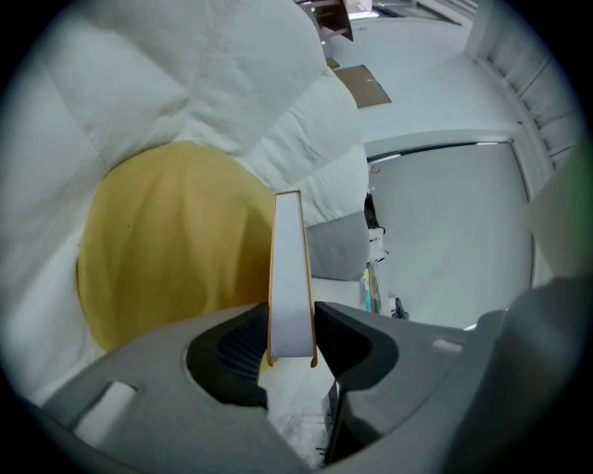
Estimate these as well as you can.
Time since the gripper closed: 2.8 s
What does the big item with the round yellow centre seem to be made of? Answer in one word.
Fabric
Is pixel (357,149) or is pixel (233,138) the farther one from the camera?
Pixel (357,149)
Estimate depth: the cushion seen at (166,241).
91 millimetres
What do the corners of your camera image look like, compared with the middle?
The corners are black, while the middle is well lit.
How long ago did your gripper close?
Your gripper closed 2.8 s ago.
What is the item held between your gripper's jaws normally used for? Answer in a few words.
Reading
